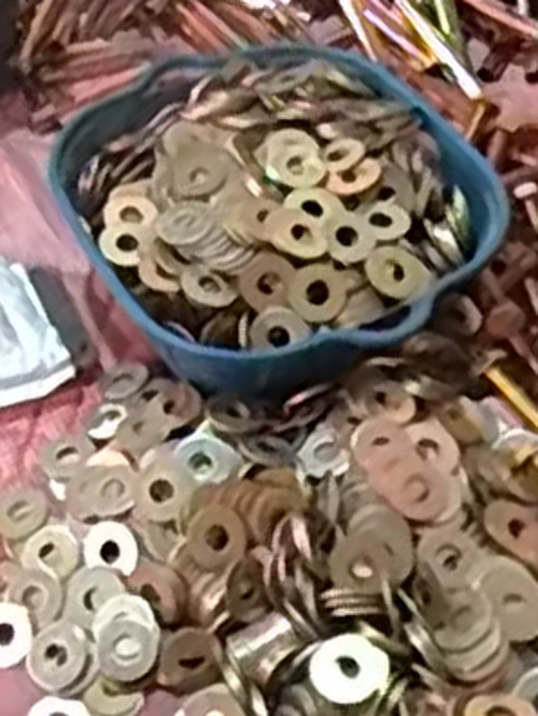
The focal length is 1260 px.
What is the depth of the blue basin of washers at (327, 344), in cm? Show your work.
Edges: (121, 310), (431, 103)
Actual size ~ 17.7 cm
Apparent size = sqrt((431 - 121)**2 + (310 - 103)**2) = 373 px
Depth = focal length * actual size / apparent size = 1260 * 17.7 / 373 = 59.8 cm
